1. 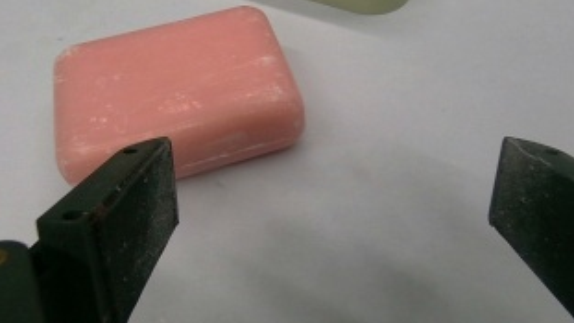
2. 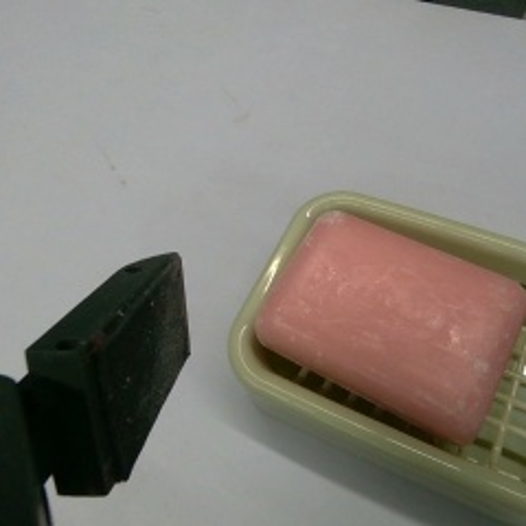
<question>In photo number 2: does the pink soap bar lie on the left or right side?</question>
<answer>right</answer>
